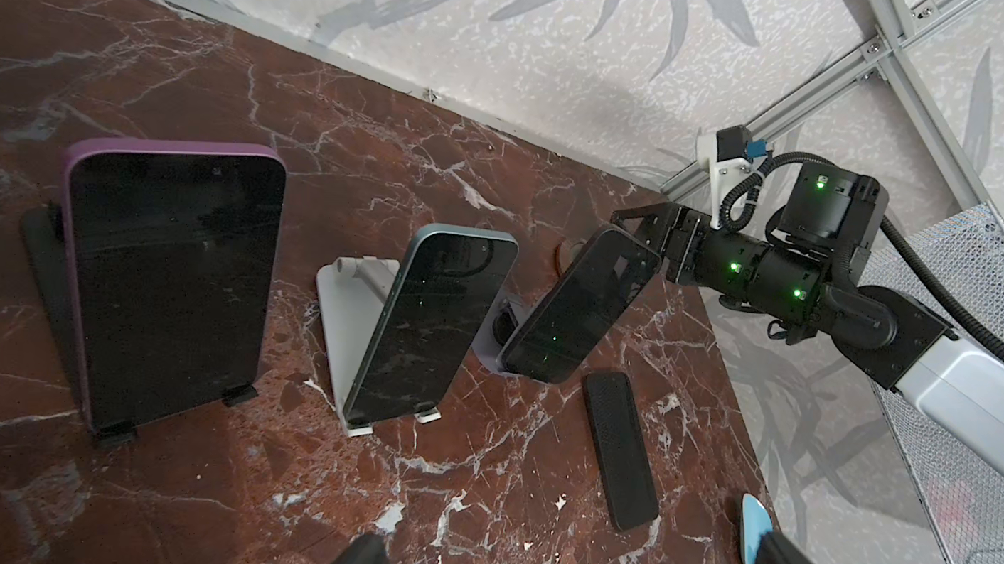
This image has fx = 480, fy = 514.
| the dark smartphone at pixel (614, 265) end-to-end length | 0.15 m |
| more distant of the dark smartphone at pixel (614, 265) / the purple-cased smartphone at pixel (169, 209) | the dark smartphone |
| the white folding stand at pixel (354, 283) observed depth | 0.36 m |
